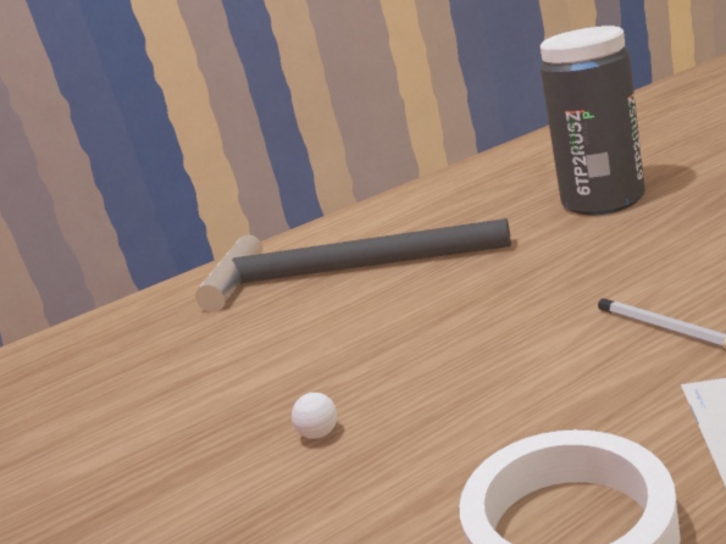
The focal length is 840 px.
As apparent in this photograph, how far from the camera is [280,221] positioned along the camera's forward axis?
109.5 centimetres

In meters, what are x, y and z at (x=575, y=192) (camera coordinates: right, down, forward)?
(0.189, -0.071, 0.734)

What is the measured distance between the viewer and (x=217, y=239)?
1061 millimetres

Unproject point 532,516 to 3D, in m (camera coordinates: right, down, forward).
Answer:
(0.085, 0.122, 0.416)

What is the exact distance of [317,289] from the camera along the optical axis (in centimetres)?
73.5

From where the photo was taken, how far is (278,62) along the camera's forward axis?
1040mm

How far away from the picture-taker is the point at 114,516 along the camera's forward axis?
0.504m

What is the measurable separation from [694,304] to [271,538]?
1.045 feet

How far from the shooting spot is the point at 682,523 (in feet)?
1.269

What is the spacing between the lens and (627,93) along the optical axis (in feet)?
2.284

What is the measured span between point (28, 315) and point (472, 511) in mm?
727

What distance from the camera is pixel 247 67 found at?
1.023 m

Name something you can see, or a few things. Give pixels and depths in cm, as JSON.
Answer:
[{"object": "hammer", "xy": [343, 256], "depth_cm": 74.4}, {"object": "jar", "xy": [593, 120], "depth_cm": 69.5}, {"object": "pencil", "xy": [670, 325], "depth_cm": 53.2}]
